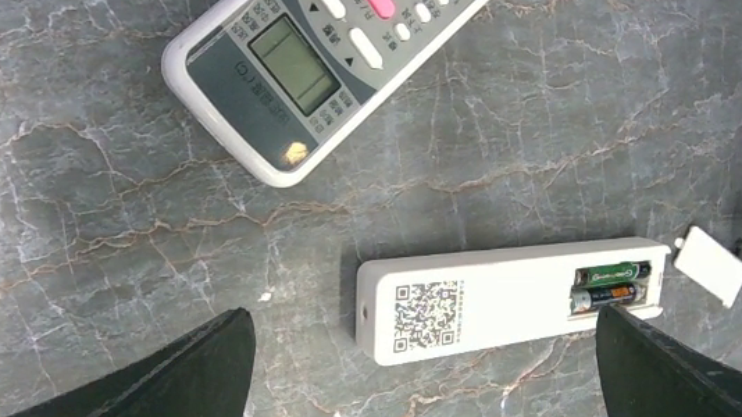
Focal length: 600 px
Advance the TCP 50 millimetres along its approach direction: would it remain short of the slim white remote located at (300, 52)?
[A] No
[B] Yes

B

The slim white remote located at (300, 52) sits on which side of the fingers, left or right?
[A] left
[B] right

A

